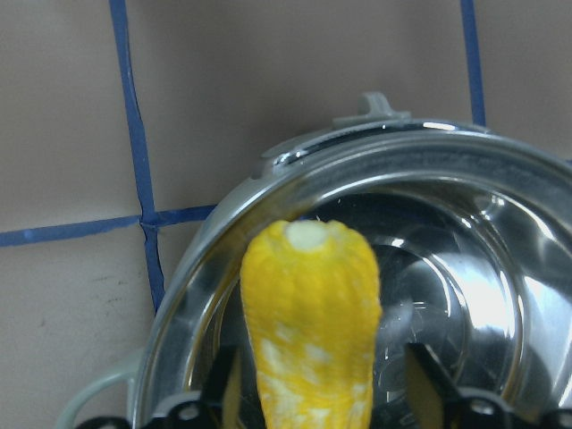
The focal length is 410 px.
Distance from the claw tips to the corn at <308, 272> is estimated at 1.6 inches.
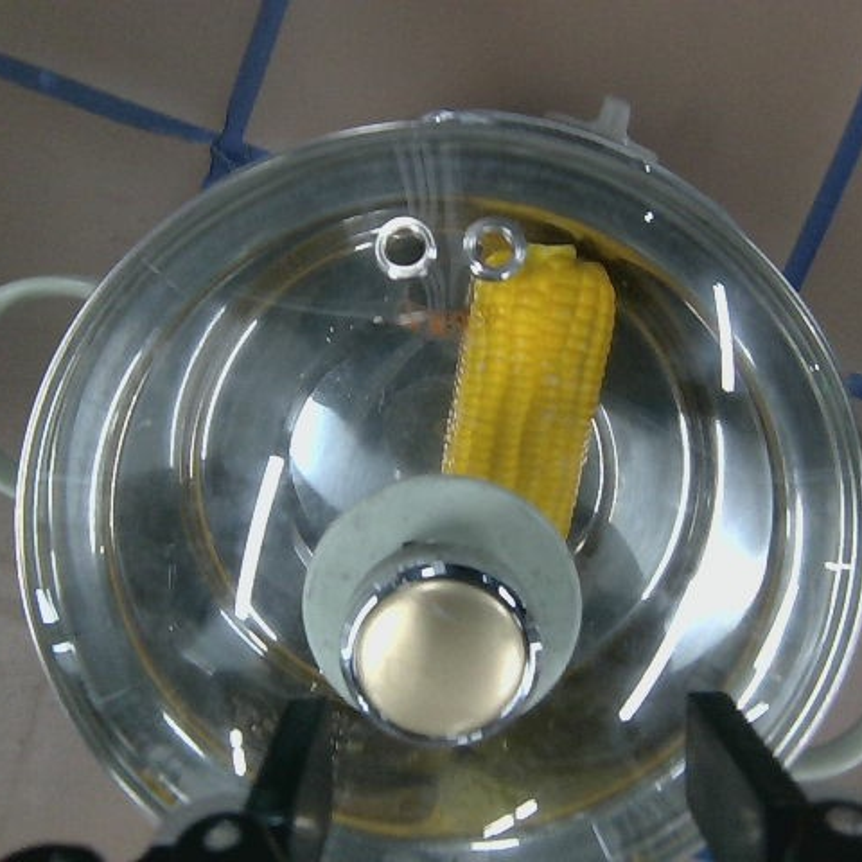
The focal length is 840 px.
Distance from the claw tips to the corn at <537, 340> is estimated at 5.3 inches.
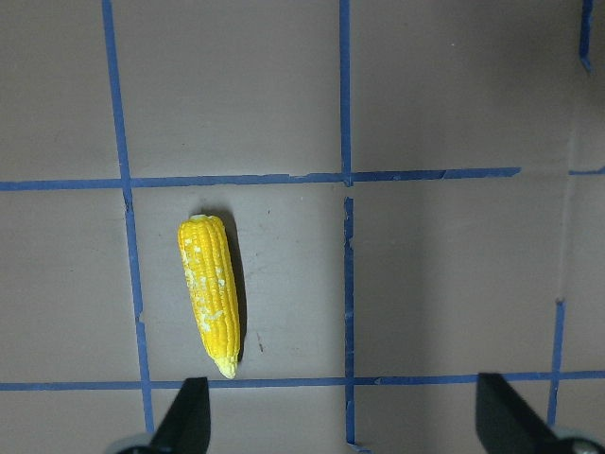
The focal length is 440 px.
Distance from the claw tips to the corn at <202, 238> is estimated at 11.9 inches.
